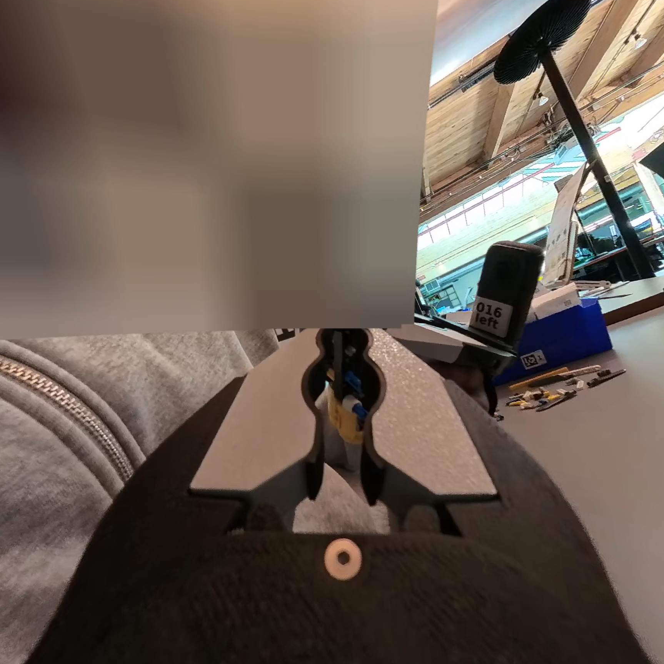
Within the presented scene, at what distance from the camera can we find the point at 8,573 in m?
0.134

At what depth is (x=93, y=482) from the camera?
175 millimetres

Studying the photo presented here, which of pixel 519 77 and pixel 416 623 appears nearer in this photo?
pixel 416 623

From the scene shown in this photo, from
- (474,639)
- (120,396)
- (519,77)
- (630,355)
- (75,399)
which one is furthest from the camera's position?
(519,77)

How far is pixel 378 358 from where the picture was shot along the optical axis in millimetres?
102

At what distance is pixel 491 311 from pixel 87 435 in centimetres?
30.9

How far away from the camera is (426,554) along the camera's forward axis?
4.8 centimetres

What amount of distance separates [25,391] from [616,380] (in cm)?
62.9

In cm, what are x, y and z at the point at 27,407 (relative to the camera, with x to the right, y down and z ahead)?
(-15.2, 3.9, 16.1)

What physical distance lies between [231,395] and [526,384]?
63.0 centimetres

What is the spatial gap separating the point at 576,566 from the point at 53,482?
21.4 centimetres

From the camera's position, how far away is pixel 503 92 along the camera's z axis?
423.4cm

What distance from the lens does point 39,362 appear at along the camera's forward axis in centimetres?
17.7

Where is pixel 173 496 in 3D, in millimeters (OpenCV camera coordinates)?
(-32, 34, 62)

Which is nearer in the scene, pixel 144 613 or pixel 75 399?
pixel 144 613

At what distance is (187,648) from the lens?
4.0 cm

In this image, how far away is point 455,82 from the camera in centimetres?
367.5

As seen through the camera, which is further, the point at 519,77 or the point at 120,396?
the point at 519,77

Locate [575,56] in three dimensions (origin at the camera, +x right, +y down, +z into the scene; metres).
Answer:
(3.404, -3.781, 4.348)

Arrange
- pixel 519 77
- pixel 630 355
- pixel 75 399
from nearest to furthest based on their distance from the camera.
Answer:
pixel 75 399 < pixel 630 355 < pixel 519 77

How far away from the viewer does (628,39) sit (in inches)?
169.56

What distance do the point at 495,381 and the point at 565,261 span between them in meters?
0.845

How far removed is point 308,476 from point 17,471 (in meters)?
0.164
